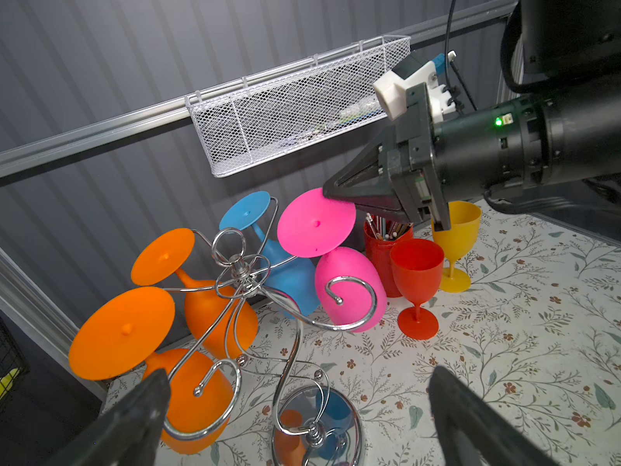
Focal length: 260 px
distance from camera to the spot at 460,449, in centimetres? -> 8.2 centimetres
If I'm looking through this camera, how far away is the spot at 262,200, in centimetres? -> 33.2 centimetres
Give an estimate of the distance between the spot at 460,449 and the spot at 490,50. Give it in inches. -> 34.0 inches
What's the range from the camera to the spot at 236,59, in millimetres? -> 473 millimetres
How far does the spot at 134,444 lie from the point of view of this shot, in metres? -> 0.077 metres
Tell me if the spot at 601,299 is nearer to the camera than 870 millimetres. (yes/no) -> yes
